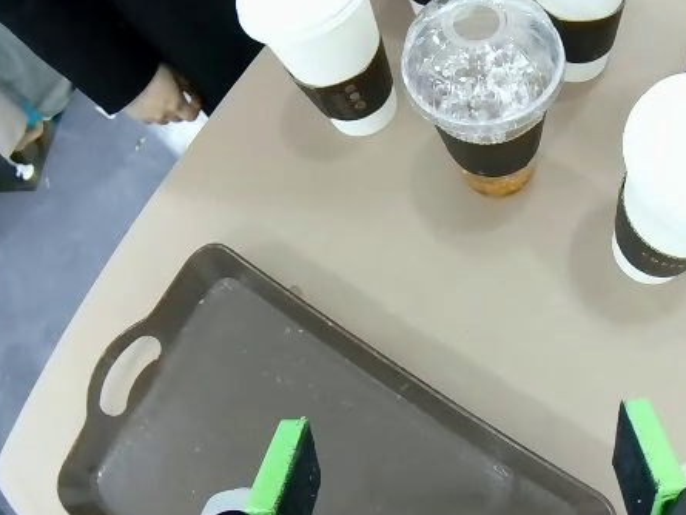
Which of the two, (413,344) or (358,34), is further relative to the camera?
(413,344)

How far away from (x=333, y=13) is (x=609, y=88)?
0.248 m

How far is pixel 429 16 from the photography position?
28.3cm

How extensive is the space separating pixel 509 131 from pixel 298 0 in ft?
0.505

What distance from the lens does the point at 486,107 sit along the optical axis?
0.920 feet

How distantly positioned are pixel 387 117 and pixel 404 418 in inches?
9.61

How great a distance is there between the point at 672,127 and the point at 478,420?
0.726 ft

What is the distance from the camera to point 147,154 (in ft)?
5.564

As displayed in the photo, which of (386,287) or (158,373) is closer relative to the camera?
(386,287)

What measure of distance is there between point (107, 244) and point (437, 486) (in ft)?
5.006

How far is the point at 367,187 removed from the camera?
455 mm

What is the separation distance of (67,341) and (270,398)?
0.236 meters

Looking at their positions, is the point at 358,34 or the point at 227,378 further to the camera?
the point at 227,378

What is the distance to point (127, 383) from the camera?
0.474 meters

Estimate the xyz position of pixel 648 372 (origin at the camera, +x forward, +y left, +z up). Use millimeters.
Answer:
(350, -215, -83)

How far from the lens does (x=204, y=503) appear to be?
42.1 centimetres

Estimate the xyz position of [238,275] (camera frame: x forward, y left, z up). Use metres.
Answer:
(0.456, 0.087, -0.015)

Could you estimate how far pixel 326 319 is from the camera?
0.405 metres

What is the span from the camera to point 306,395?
42.1cm

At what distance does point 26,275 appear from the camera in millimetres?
1744

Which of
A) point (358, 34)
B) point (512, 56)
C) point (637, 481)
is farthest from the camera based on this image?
point (358, 34)

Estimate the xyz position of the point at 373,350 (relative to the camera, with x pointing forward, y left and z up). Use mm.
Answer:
(389, -21, -66)

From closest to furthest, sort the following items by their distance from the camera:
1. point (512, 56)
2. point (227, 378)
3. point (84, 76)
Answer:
point (512, 56) < point (227, 378) < point (84, 76)
